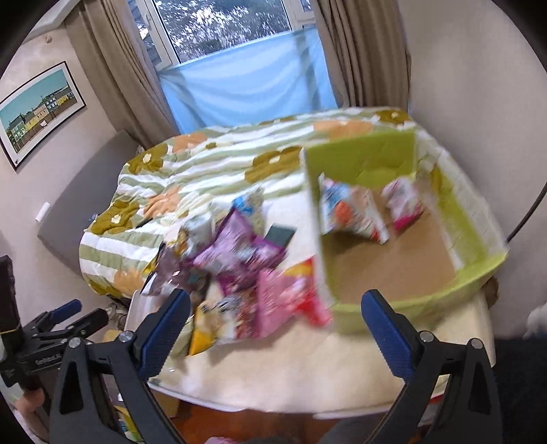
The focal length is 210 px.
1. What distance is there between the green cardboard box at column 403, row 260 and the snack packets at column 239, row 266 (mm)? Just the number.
274
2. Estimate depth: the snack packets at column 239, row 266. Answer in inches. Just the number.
12.9
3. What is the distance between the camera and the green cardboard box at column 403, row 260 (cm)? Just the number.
30.2
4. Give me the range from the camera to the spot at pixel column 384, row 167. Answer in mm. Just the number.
376
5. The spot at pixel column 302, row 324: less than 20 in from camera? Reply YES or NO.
YES
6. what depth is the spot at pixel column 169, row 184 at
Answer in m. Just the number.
1.071
